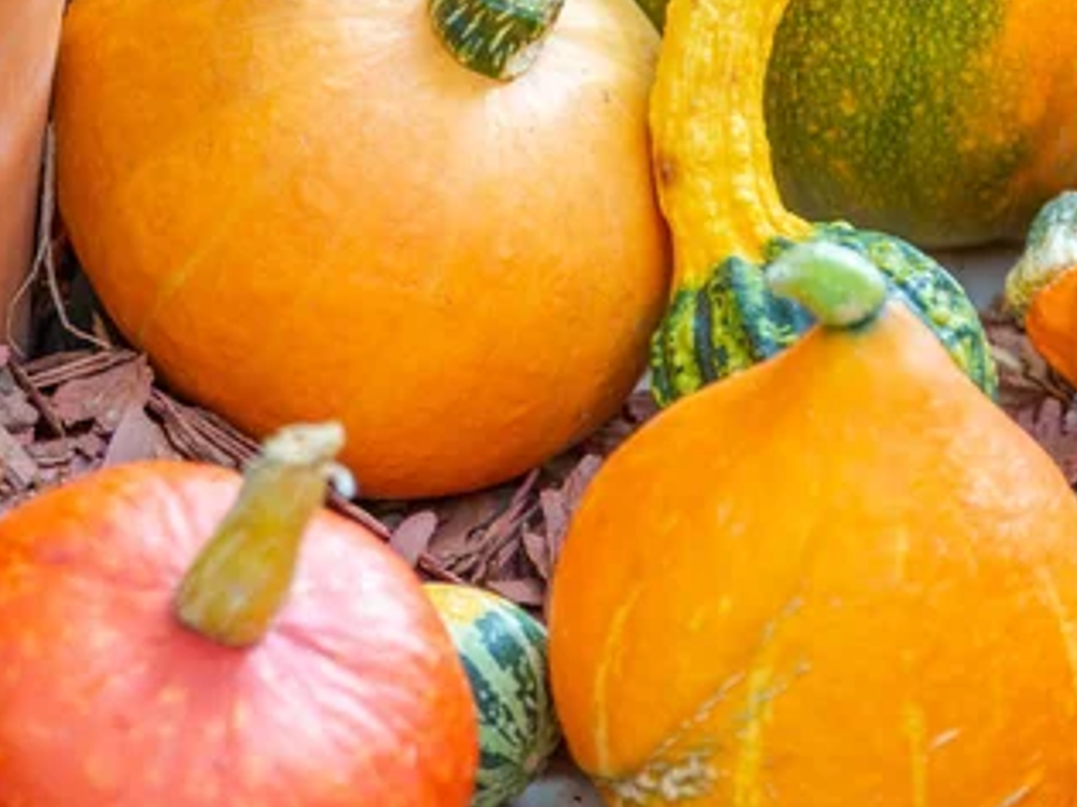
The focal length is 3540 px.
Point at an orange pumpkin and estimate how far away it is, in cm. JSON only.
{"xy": [367, 169], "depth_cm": 114.3}
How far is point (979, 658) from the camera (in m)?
1.001
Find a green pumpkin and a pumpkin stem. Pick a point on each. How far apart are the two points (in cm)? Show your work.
Green pumpkin: at (500, 689), depth ≈ 106.9 cm
Pumpkin stem: at (261, 538), depth ≈ 92.2 cm
Gap in the image plane ≈ 9.3 cm
Depth gap = 106.9 - 92.2 = 14.7 cm
Total distance = √(gap in the image plane² + depth gap²) = √(9.3² + 14.7²) = 17.4 cm
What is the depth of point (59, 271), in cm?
125.6
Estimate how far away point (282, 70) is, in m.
1.153
